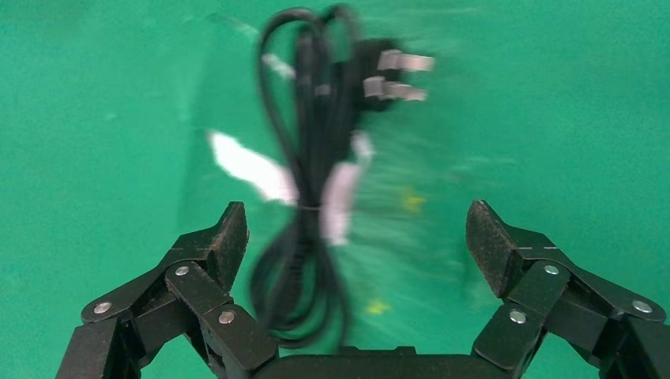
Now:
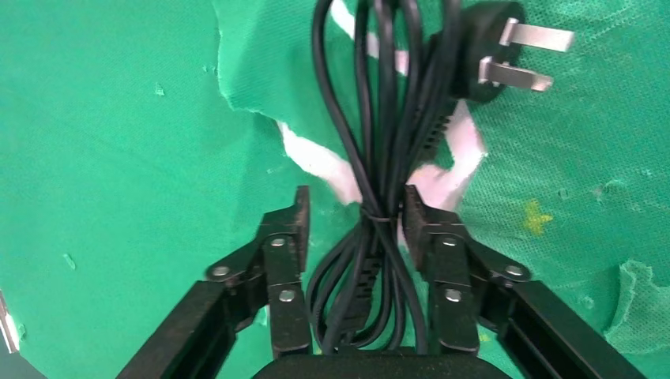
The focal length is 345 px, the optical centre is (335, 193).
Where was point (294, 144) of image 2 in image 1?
[229, 154]
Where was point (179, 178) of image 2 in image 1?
[124, 189]
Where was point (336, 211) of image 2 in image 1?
[261, 208]
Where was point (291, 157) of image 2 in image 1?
[222, 164]
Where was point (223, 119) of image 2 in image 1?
[166, 134]
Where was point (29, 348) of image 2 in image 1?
out of view
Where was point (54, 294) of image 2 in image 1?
out of view
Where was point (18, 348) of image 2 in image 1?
out of view
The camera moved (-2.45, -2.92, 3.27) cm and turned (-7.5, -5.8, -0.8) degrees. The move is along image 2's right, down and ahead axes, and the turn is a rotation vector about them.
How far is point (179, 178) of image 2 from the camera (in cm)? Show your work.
Match in image 1: (124, 189)
Lens distortion: small
Without the rotation = (124, 189) rotated by (7.5, 5.8, 0.8) degrees = (168, 142)
Shift in y = 142 − 178 = -36 px
Pixels from centre = 142 − 193 = -51 px
Depth = (focal length × move down − pixels from centre × move ahead) / shift = (345 × (-2.92) − (-51) × 3.27) / (-36) = (-1007.4 − (-166.77)) / (-36) = -840.63 / (-36) = 23.4 cm
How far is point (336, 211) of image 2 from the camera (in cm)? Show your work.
Match in image 1: (261, 208)
Lens distortion: small
Without the rotation = (261, 208) rotated by (7.5, 5.8, 0.8) degrees = (297, 162)
Shift in y = 162 − 211 = -49 px
Pixels from centre = 162 − 193 = -31 px
Depth = (focal length × move down − pixels from centre × move ahead) / shift = (345 × (-2.92) − (-31) × 3.27) / (-49) = (-1007.4 − (-101.37)) / (-49) = -906.03 / (-49) = 18.5 cm
